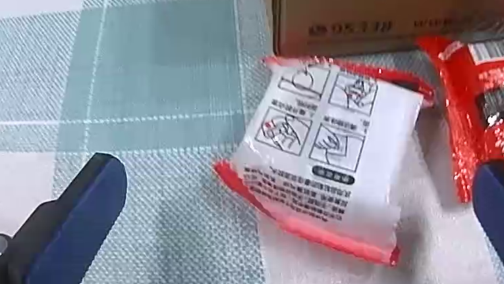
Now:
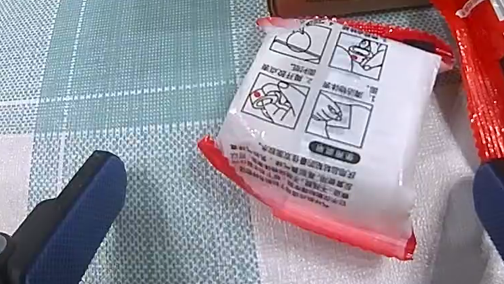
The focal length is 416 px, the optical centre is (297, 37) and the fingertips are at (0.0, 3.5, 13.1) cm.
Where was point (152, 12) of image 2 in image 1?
[166, 45]
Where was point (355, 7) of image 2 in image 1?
[349, 48]
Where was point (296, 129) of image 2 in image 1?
[301, 156]
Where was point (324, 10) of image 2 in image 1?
[322, 51]
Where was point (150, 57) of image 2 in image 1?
[164, 87]
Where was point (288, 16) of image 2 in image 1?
[291, 56]
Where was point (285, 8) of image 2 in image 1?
[288, 49]
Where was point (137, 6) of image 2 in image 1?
[151, 39]
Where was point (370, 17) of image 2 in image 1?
[361, 58]
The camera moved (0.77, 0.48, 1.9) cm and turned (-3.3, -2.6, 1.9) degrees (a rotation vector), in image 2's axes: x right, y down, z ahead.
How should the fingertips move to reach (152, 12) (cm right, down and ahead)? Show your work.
Same point in image 1: (166, 45)
Lens distortion: small
With the camera's turn undone = (166, 45) rotated by (3.3, 2.6, -1.9) degrees = (186, 25)
Shift in x = 186 - 152 = 34 px
Pixels from centre = 186 - 297 = -111 px
Depth = (focal length * move right - pixels from centre * move ahead) / shift = (416 * 0.77 - (-111) * 1.9) / 34 = (320.32 - (-210.9)) / 34 = 531.22 / 34 = 15.6 cm
Right of the camera ~ -5.7 cm
Down from the camera ~ -1.0 cm
Offset = (right, down, depth) - fingertips = (-5.7, -1.0, 15.6) - (0.0, 3.5, 13.1) = (-5.7, -4.5, 2.5) cm
If I closed now, would that point be between the fingertips? no
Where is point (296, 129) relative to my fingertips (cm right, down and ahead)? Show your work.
Same point in image 1: (301, 156)
Lens distortion: small
With the camera's turn undone = (301, 156) rotated by (3.3, 2.6, -1.9) degrees = (323, 130)
Shift in x = 323 - 296 = 27 px
Pixels from centre = 323 - 297 = 26 px
Depth = (focal length * move right - pixels from centre * move ahead) / shift = (416 * 0.77 - 26 * 1.9) / 27 = (320.32 - 49.4) / 27 = 270.92 / 27 = 10.0 cm
Right of the camera = (x - centre x) * depth / focal length = (296 - 297) * 10.0 / 416 = 0.0 cm
Down from the camera = (y - centre y) * depth / focal length = (129 - 37) * 10.0 / 416 = 2.2 cm
Offset = (right, down, depth) - fingertips = (0.0, 2.2, 10.0) - (0.0, 3.5, 13.1) = (0.0, -1.3, -3.1) cm
If I closed now, would that point be between the fingertips? no
